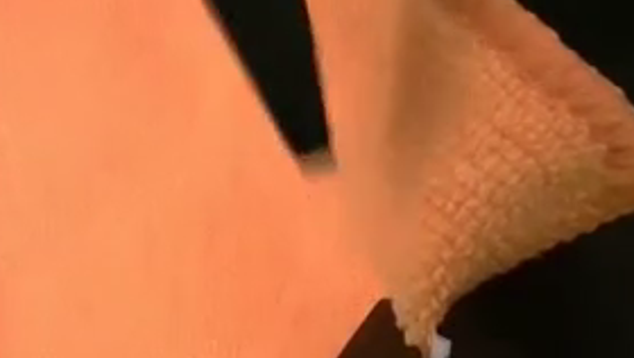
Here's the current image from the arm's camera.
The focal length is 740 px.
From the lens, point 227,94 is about 14.9 centimeters away.
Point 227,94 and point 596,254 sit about 8.4 centimeters from each other.
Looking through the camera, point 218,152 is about 14.9 centimeters away.
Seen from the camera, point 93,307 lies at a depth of 16.0 centimeters.
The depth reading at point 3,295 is 16.9 centimeters.
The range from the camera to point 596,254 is 15.2 centimeters.
